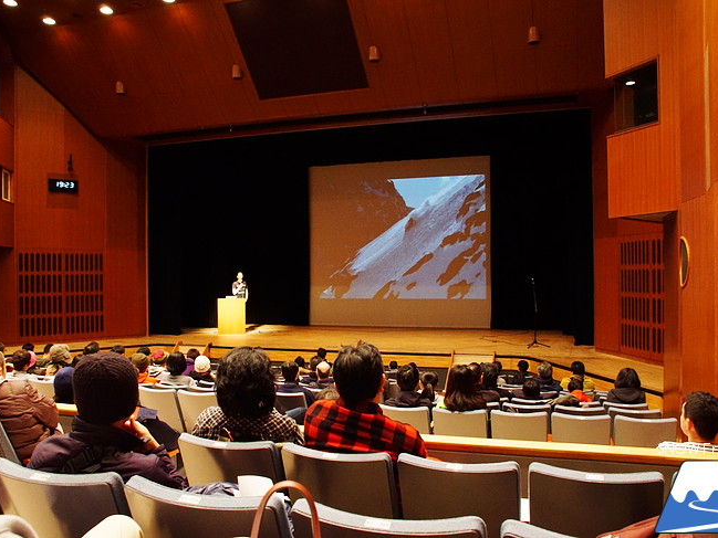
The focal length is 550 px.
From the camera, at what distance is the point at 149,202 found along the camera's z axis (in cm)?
1193

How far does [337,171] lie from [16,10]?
661 cm

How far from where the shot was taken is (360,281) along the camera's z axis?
12469 millimetres

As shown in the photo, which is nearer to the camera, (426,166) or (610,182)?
(610,182)

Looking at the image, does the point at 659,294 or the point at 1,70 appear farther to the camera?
the point at 1,70

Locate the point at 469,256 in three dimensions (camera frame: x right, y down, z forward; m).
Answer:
(2.35, -0.26, 11.80)

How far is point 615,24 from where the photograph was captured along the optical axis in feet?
21.2

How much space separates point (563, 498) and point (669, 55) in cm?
561

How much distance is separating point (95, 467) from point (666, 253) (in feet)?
20.7

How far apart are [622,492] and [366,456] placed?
2.37ft

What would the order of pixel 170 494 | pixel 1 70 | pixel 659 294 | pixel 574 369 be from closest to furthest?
pixel 170 494 → pixel 574 369 → pixel 659 294 → pixel 1 70

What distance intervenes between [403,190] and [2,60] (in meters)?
8.11

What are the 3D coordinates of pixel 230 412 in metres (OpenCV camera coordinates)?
(-0.49, 0.55, 2.10)

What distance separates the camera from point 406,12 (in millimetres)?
8218

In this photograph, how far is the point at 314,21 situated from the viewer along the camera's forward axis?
8.65m

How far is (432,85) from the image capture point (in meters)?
9.10

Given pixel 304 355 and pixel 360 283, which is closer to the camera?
pixel 304 355

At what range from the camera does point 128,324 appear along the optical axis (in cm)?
1156

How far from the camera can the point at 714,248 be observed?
4.44 metres

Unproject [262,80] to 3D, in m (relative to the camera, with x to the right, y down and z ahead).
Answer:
(-1.68, -3.30, 9.62)

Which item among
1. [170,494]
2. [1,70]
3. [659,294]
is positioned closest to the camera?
[170,494]

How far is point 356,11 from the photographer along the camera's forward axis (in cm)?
835

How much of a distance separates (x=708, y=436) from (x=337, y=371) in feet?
5.37
